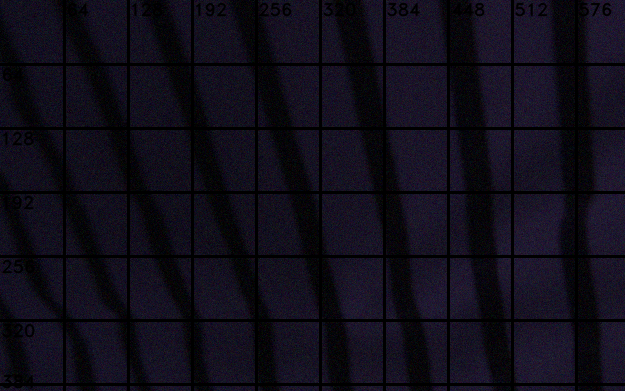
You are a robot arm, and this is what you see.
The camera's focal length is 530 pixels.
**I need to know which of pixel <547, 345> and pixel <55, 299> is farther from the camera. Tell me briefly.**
pixel <55, 299>

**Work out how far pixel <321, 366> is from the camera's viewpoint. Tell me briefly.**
Depth: 0.14 metres.

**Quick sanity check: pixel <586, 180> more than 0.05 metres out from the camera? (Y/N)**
Y

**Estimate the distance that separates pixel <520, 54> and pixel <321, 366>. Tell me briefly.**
Roughly 0.09 metres in a straight line.

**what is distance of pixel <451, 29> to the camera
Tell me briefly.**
Around 0.09 metres.

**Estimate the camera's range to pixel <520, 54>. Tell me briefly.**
Approximately 0.09 metres.

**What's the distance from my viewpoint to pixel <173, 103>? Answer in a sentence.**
I'd estimate 0.11 metres.

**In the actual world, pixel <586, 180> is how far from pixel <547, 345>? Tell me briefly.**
0.04 metres

